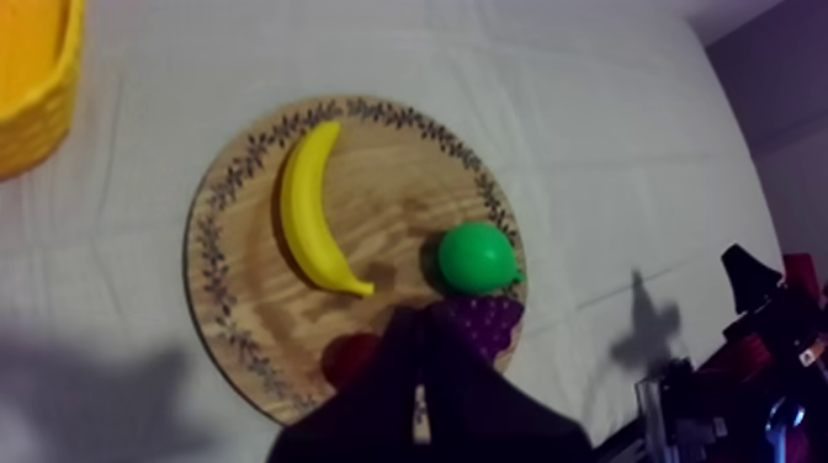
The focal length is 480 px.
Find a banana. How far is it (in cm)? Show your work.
Pixel: (312, 243)
Edge pixels: (303, 139), (334, 289)
Apparent size = √((334 − 303)² + (289 − 139)²) = 153 px
True size ≈ 13.1 cm
Depth = focal length × true size / apparent size = 480 × 13.1 / 153 = 41.1 cm
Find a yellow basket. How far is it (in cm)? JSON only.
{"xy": [36, 116], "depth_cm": 24.2}
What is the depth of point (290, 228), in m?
0.377
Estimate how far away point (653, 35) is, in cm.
89.2
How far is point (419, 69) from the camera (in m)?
0.532
